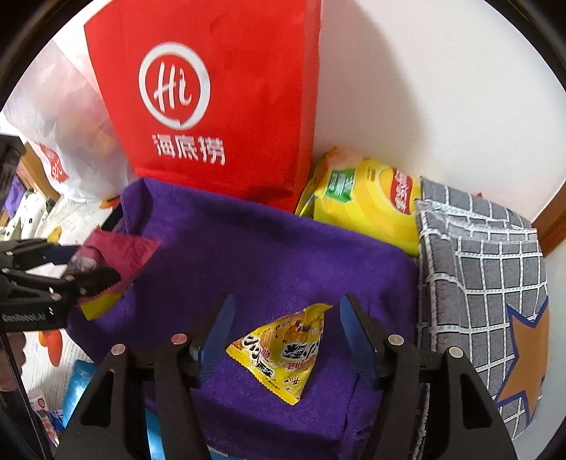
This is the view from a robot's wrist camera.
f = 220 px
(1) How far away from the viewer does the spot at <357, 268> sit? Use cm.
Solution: Roughly 19.6 centimeters from the viewpoint.
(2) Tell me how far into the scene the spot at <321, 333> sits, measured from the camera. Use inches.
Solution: Maybe 5.3 inches.
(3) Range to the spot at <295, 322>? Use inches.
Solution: Around 5.0 inches.
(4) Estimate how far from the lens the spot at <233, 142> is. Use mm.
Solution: Depth: 162 millimeters.
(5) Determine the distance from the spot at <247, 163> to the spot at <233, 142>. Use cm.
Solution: 2.3 centimeters or so.
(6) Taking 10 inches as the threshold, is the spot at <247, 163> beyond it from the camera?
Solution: Nope.
